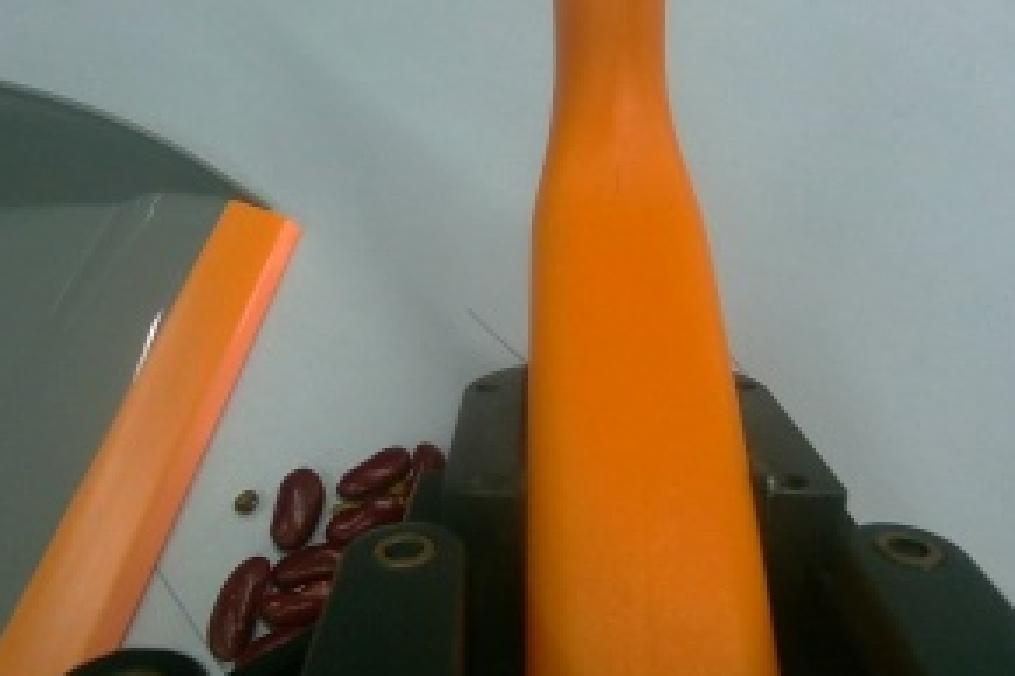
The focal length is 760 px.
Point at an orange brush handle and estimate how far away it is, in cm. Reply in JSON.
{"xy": [642, 495], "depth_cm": 7.6}
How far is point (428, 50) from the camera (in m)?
0.21
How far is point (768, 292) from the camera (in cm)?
17.1
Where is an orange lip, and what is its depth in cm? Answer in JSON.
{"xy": [134, 509], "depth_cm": 14.1}
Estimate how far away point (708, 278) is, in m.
0.09
